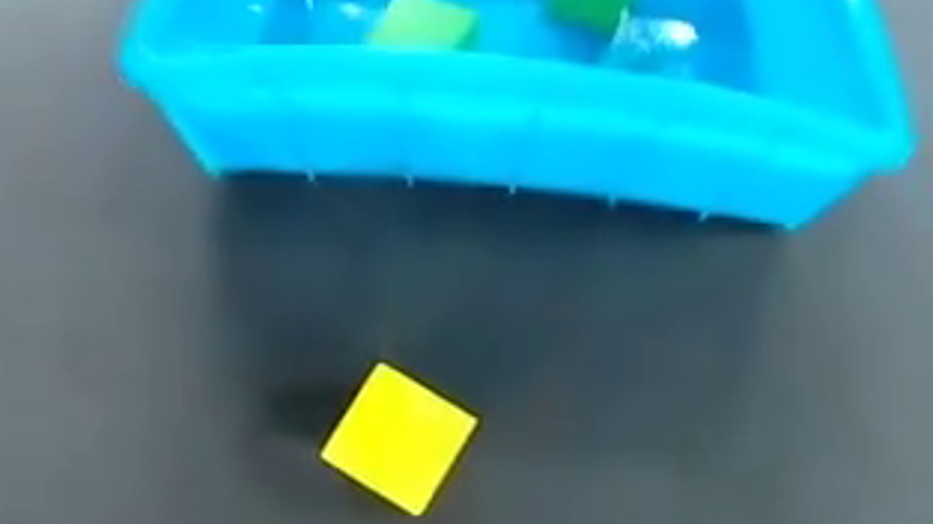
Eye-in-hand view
To grasp the small yellow cube, the gripper must open about 1.2 inches.
